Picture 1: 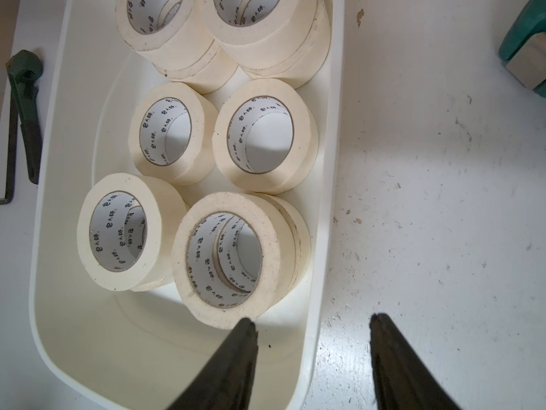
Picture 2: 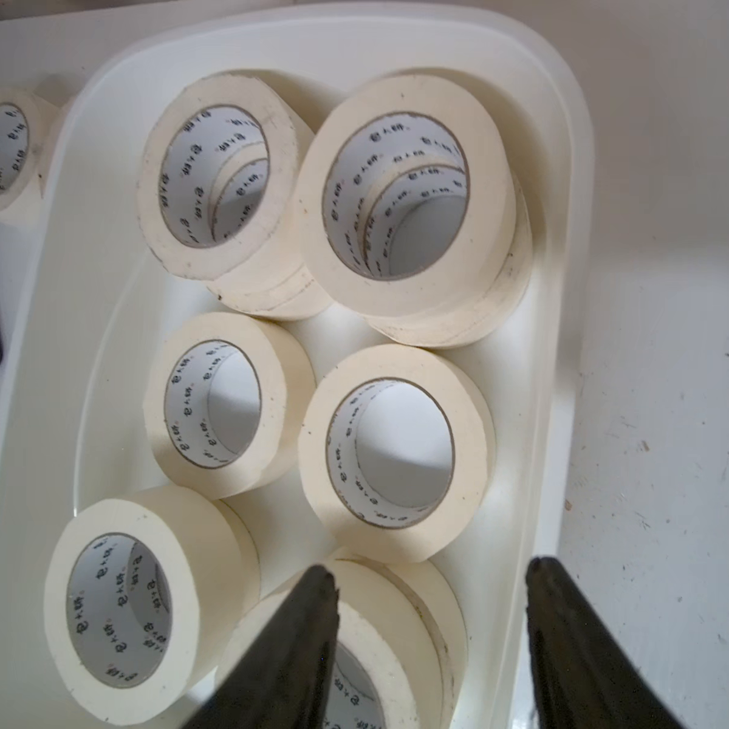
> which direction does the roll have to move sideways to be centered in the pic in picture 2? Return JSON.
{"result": "right"}
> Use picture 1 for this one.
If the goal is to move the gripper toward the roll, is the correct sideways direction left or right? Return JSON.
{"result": "left"}
